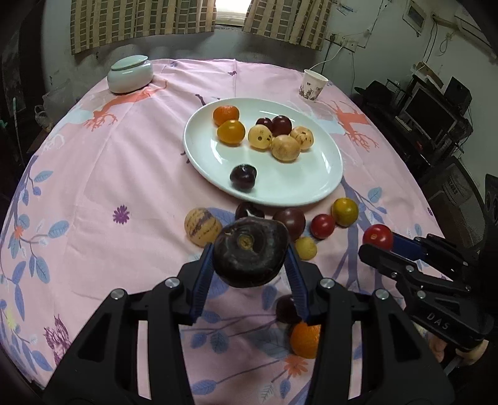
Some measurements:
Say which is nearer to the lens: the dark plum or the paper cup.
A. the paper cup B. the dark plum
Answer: B
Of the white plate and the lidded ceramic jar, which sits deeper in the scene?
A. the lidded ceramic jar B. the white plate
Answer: A
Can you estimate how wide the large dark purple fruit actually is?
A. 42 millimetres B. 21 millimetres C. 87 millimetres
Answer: A
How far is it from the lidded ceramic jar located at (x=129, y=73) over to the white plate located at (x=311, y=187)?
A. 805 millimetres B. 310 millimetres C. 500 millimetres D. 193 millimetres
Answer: C
